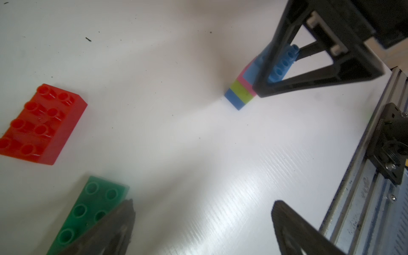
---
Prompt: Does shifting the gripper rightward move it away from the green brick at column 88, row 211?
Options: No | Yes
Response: Yes

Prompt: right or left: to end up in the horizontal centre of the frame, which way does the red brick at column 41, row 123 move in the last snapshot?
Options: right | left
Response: right

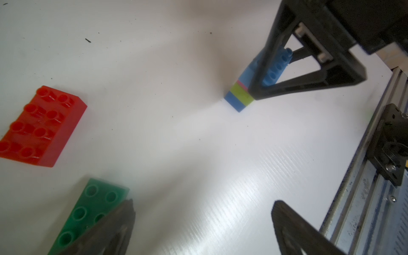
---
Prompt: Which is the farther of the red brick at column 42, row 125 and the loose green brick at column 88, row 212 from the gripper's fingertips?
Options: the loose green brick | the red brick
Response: the red brick

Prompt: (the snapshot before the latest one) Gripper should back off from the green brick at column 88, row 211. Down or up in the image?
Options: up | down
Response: up

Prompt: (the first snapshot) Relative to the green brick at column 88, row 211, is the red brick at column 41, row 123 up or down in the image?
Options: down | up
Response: up

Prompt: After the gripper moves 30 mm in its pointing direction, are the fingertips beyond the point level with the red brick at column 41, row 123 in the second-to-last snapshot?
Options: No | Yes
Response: No

